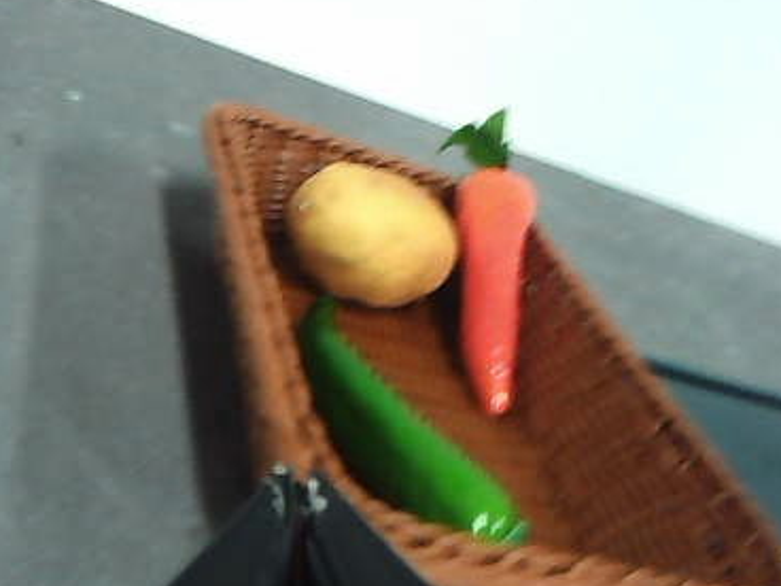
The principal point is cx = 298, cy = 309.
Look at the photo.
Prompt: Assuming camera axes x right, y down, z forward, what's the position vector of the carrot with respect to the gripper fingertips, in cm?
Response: [9.9, -8.4, 36.1]

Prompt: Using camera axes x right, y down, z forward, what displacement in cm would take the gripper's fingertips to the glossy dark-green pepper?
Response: [3.4, 2.1, 21.2]

